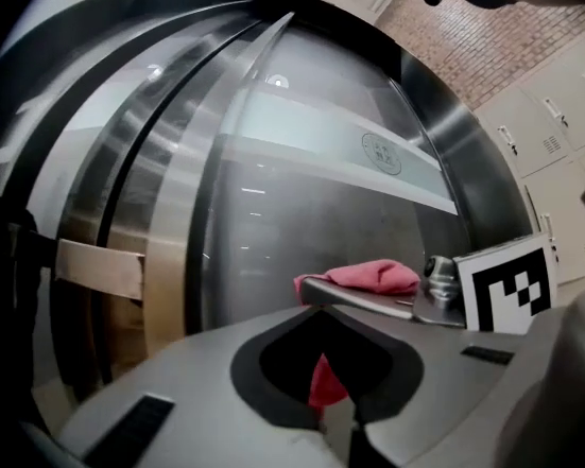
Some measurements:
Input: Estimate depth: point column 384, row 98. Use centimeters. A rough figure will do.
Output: Its depth is about 46 centimeters.
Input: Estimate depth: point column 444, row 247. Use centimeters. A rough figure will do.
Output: Its depth is about 30 centimeters.
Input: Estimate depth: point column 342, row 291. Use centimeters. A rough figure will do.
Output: Its depth is about 11 centimeters.
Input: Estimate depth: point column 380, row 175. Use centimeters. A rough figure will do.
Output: Its depth is about 29 centimeters.
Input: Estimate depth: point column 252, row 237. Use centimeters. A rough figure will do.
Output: Its depth is about 19 centimeters.
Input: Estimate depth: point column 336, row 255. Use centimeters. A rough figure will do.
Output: Its depth is about 21 centimeters.
